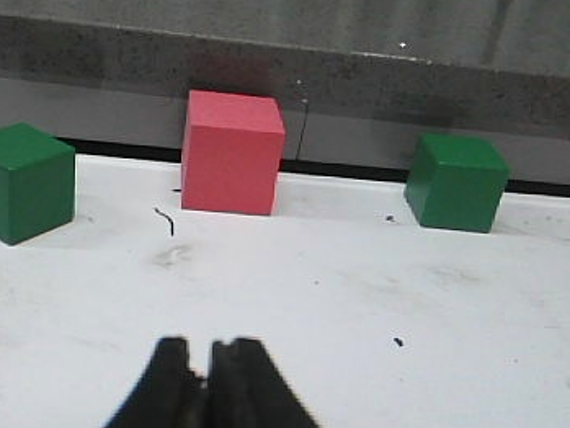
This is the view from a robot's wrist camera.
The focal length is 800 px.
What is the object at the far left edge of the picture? It is a green cube that is partly cut off by the edge of the picture.
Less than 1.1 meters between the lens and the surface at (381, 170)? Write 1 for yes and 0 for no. 1
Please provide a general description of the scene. Three coloured blocks rest on a scuffed white surface in front of a grey, speckled ledge. One block is red-pink and the other two are green. The dark tips of a gripper are visible at the bottom of the picture.
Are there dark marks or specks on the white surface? Yes, several small dark marks are visible on the white surface.
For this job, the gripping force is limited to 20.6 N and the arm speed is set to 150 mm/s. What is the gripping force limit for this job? The gripping force limit for this job is 20.6 N.
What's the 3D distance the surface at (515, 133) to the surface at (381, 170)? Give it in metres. 0.10 meters
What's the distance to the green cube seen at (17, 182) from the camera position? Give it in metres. 0.43 meters
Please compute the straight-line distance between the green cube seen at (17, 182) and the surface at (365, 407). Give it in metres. 0.22 meters
